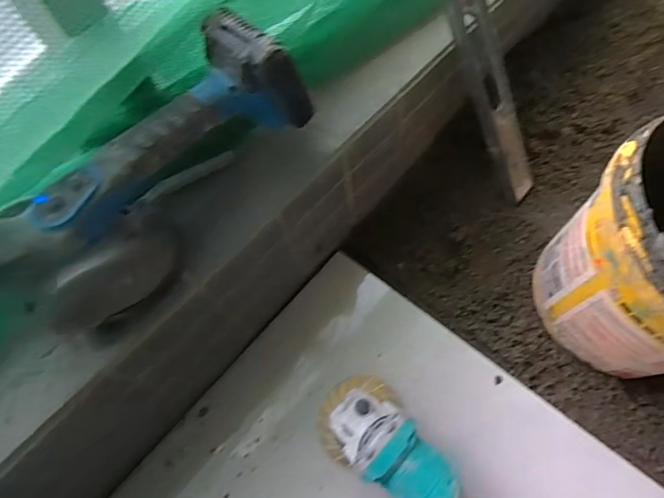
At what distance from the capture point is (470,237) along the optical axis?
61.0 cm

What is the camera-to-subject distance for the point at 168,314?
41.8 centimetres

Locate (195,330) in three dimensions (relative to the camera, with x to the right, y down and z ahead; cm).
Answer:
(-13.0, 8.0, 46.5)

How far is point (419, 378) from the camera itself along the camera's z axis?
52.3cm

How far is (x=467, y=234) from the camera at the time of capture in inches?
24.07

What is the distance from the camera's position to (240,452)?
20.66 inches

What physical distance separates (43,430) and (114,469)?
0.133 meters

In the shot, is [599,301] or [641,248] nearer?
[641,248]

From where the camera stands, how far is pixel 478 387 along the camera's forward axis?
1.699ft

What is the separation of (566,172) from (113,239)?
0.599 m

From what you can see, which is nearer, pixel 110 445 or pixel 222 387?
pixel 110 445

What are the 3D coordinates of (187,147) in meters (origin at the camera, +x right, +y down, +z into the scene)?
(-0.121, -0.088, 0.403)

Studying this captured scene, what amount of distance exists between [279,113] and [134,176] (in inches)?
5.28

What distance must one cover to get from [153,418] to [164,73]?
346 mm

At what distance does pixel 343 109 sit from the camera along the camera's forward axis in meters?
0.495

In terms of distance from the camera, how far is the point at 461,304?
1.887 ft

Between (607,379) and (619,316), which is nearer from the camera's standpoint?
(619,316)

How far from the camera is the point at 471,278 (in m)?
0.589

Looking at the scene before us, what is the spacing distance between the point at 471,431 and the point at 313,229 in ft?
0.962

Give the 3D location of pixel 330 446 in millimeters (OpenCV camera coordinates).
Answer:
(2, 217, 502)

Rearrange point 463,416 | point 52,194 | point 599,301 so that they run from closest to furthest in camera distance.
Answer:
point 52,194 < point 599,301 < point 463,416

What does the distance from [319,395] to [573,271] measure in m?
0.321

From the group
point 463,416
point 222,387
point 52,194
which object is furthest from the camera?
point 222,387
